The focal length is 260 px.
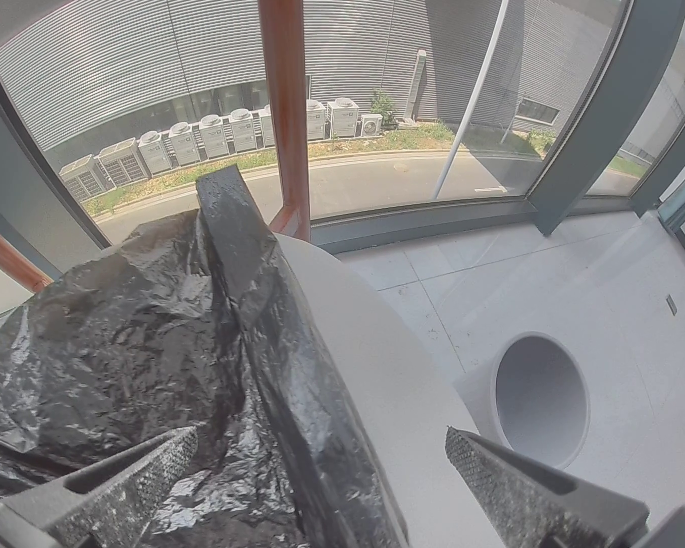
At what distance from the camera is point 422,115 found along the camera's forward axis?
1.761 ft

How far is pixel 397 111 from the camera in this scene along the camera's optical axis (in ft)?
1.683

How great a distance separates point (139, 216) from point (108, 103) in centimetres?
25.1

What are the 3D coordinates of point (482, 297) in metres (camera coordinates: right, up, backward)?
(0.391, -0.059, -0.691)

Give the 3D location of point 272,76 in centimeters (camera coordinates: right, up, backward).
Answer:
(-4.3, 13.4, -15.1)

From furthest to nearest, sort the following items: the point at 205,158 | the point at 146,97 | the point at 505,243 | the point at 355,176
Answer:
the point at 505,243
the point at 355,176
the point at 205,158
the point at 146,97

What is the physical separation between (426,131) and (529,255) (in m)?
0.575

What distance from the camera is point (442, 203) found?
0.802 m

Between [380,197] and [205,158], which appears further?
[380,197]

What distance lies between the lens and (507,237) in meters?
0.853

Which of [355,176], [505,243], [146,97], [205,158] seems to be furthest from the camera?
[505,243]

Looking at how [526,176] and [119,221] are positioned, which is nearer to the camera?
[119,221]

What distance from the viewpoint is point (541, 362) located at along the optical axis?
1.317ft

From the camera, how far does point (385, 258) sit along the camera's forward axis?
728mm

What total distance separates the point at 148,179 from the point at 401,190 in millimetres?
607

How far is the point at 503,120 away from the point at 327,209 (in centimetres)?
53.5

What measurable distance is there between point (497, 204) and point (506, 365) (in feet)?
2.057

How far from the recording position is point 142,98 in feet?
1.009

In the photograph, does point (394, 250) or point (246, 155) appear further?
point (394, 250)

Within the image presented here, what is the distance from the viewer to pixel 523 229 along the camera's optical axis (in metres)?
0.896

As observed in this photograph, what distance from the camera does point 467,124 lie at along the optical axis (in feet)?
1.922

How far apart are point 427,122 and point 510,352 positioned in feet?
1.663

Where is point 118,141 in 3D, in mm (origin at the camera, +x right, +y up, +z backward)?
(-378, 246, -338)
